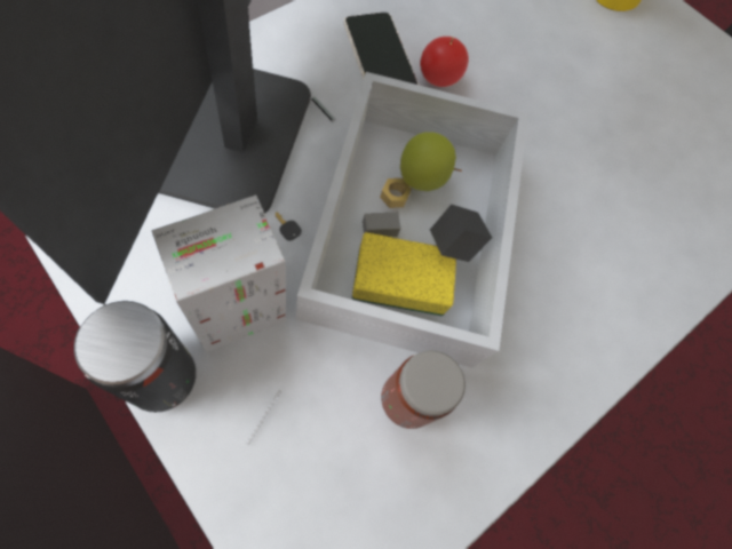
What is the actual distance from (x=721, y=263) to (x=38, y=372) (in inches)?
49.31

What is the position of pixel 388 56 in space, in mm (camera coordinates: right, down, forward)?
(30, -308, 710)

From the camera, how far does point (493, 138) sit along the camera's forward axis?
648 millimetres

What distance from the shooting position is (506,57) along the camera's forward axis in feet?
2.463

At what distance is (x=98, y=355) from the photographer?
1.206 ft

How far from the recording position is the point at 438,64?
0.664 m

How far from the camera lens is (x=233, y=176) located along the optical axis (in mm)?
597

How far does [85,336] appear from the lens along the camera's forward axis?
0.371 m

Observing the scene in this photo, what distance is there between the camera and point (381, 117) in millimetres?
653

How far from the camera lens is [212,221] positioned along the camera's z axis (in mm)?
404

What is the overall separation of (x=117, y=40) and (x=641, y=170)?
25.69 inches

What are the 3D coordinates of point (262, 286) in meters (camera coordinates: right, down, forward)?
(-0.090, 0.010, 0.426)

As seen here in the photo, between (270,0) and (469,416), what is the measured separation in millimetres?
920

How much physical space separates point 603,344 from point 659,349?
0.215ft

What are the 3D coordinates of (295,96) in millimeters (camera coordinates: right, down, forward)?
(-94, -236, 658)

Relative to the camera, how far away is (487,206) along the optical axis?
639 millimetres

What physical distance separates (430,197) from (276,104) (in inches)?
9.27

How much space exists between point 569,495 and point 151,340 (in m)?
1.414
